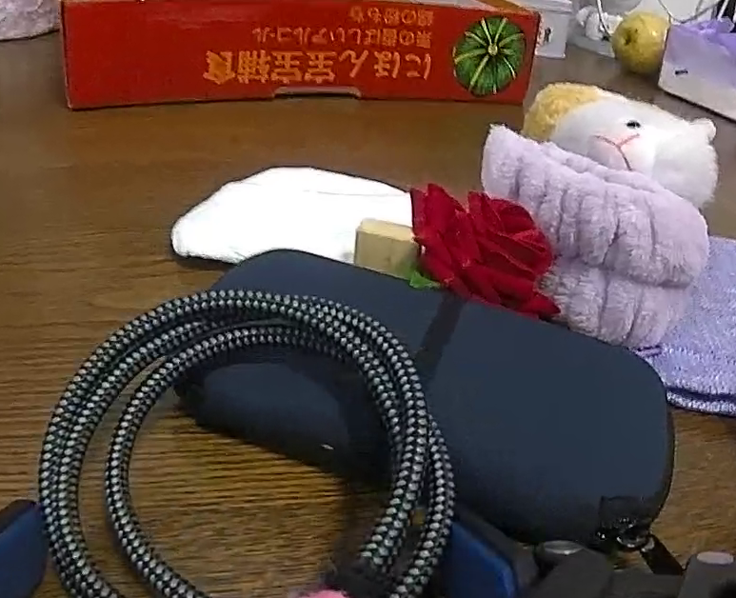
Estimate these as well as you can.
pixel (x=74, y=33) distance from lens - 38 cm
pixel (x=389, y=311) range from camera - 20 cm
pixel (x=423, y=15) to pixel (x=730, y=163) straight line - 26 cm
line length pixel (x=74, y=33) to pixel (x=735, y=163) - 47 cm
pixel (x=423, y=15) depth from viewpoint - 45 cm
pixel (x=389, y=311) to pixel (x=357, y=572) dist - 9 cm
nearer of pixel (x=357, y=572) and pixel (x=735, y=163) - pixel (x=357, y=572)
